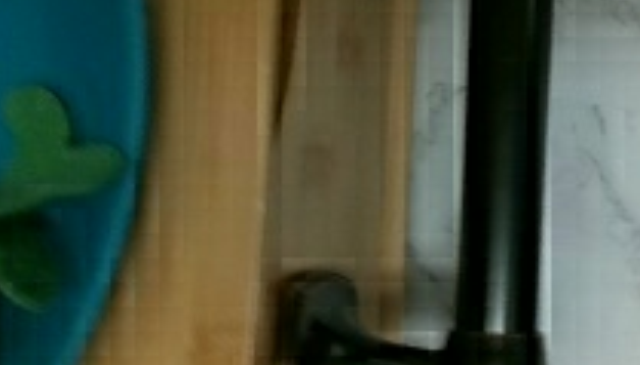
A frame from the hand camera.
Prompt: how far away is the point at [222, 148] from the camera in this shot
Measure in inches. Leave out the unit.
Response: 8.1

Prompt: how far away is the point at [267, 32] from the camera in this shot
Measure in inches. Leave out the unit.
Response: 8.1

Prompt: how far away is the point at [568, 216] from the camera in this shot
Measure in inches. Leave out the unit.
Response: 12.3

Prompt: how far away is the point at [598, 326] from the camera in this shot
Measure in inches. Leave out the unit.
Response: 12.1

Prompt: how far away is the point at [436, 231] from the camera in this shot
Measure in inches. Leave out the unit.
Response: 12.8

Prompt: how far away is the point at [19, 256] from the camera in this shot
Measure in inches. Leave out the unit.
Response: 7.5

